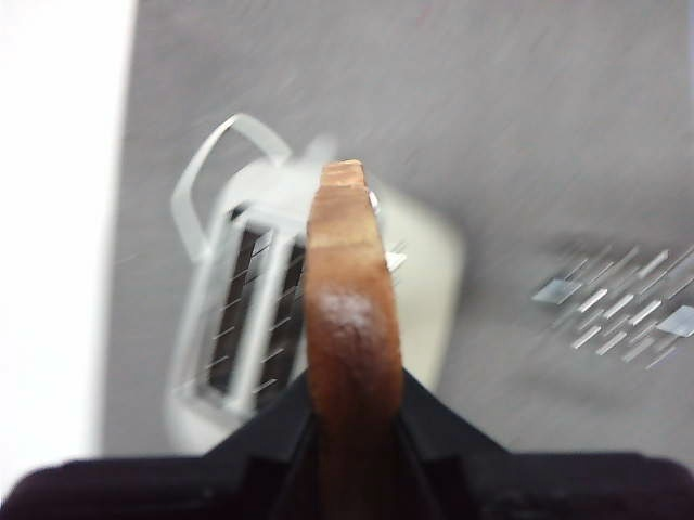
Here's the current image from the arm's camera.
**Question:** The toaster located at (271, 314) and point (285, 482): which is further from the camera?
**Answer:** the toaster located at (271, 314)

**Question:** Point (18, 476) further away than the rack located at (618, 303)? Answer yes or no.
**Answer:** yes

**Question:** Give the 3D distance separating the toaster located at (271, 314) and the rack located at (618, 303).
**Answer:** 27.8 cm

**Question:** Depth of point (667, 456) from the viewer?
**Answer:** 37.3 cm

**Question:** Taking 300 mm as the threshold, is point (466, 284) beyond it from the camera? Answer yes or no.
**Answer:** yes

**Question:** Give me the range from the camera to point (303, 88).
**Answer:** 60.0 cm

